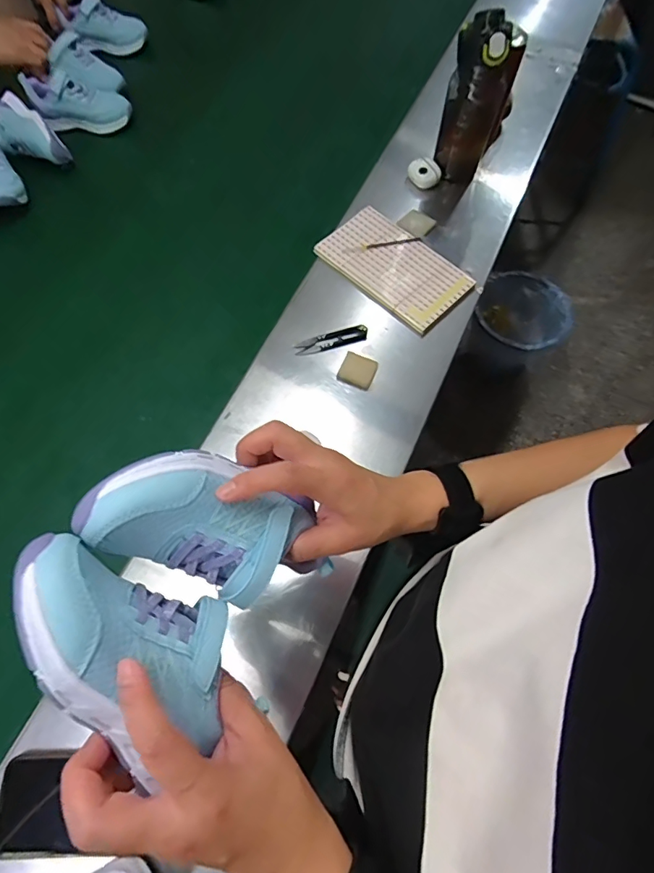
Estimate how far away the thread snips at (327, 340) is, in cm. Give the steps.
Opposite edges: (295, 351), (367, 331)
Physical size across the view ~ 10.2 cm
Apparent size = sqrt((367 - 295)**2 + (351 - 331)**2) = 75 px
Focal length ~ 470 px
Distance from the camera = focal length * physical size / apparent size = 470 * 10.2 / 75 = 63.9 cm
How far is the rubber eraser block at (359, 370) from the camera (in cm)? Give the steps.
Opposite edges: (341, 364), (374, 377)
Physical size across the view ~ 4.7 cm
Apparent size = sqrt((374 - 341)**2 + (377 - 364)**2) = 35 px
Distance from the camera = focal length * physical size / apparent size = 470 * 4.7 / 35 = 63.1 cm
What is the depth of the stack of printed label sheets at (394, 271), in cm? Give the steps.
Opposite edges: (341, 226), (450, 310)
Physical size across the view ~ 20.1 cm
Apparent size = sqrt((450 - 341)**2 + (310 - 226)**2) = 138 px
Distance from the camera = focal length * physical size / apparent size = 470 * 20.1 / 138 = 68.5 cm
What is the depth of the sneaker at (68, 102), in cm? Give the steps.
Opposite edges: (18, 77), (129, 121)
Physical size across the view ~ 20.8 cm
Apparent size = sqrt((129 - 18)**2 + (121 - 77)**2) = 119 px
Distance from the camera = focal length * physical size / apparent size = 470 * 20.8 / 119 = 82.2 cm
